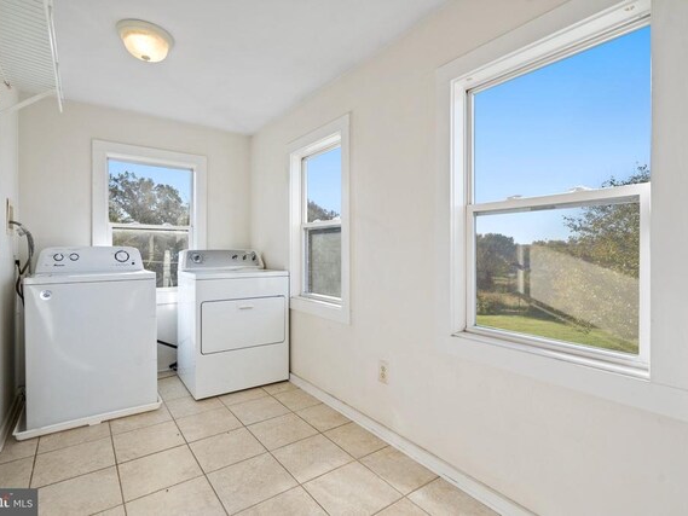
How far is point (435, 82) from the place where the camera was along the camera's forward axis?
1.81 m

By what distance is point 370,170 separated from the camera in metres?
2.23

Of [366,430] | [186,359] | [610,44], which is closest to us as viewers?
[610,44]

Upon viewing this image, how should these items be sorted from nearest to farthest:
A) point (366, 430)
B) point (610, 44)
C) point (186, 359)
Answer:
point (610, 44)
point (366, 430)
point (186, 359)

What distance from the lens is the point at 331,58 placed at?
2255mm

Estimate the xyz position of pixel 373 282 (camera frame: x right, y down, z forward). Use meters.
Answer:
(0.18, 0.15, 2.23)

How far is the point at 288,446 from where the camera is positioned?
207 cm

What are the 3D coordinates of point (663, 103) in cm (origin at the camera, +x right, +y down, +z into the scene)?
(97, -47, 110)

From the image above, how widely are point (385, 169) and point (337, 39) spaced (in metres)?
0.78

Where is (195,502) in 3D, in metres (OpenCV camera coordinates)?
(-0.67, 1.10, 1.60)

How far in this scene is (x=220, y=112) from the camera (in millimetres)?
3117

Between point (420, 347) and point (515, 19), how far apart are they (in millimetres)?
1557

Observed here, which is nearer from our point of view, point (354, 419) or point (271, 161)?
point (354, 419)

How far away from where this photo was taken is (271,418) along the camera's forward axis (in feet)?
7.89

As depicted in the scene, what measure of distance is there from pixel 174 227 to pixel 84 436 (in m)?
1.84

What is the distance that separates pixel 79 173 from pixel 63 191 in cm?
19

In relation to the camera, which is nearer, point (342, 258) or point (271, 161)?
point (342, 258)

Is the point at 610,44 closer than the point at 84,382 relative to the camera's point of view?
Yes

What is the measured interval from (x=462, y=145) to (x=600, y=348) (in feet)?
3.47

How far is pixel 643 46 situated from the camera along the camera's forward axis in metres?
1.24

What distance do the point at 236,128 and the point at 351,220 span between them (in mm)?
1876

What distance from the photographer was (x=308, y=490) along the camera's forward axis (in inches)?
66.7

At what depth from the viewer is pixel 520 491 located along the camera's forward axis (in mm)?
1491
